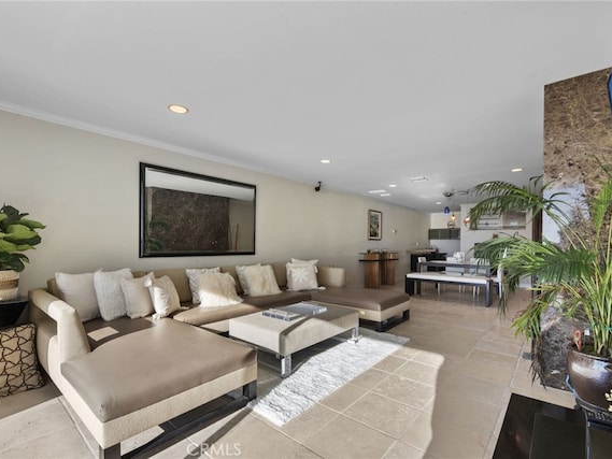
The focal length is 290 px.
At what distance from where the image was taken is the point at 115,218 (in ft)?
10.7

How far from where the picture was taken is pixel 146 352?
1963mm

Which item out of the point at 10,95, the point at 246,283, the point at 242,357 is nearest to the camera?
the point at 242,357

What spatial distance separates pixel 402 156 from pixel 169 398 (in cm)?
397

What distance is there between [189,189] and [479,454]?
3853 mm

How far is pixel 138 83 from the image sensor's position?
2237 millimetres

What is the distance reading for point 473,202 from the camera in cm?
867

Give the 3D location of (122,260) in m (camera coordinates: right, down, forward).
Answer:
(-2.11, 0.36, 3.32)

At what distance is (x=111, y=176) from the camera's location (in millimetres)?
3250

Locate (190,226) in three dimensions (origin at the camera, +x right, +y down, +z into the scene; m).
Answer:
(-1.55, -0.04, 3.91)

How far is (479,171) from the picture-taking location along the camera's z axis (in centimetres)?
509

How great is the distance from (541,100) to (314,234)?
4.19m

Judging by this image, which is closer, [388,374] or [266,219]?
[388,374]

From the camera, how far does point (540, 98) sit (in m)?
2.51

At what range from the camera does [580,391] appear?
1880mm

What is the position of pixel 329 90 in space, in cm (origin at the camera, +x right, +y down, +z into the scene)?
(19, -113, 236)

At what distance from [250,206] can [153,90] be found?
250cm

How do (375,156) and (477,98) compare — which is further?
(375,156)

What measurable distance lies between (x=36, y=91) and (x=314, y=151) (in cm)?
285

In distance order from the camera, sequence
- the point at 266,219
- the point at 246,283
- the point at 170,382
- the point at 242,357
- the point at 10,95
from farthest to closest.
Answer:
the point at 266,219 > the point at 246,283 > the point at 10,95 > the point at 242,357 > the point at 170,382

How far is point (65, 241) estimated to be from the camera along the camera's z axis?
9.59 ft

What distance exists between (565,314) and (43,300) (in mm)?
3938

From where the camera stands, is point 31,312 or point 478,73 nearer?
point 478,73
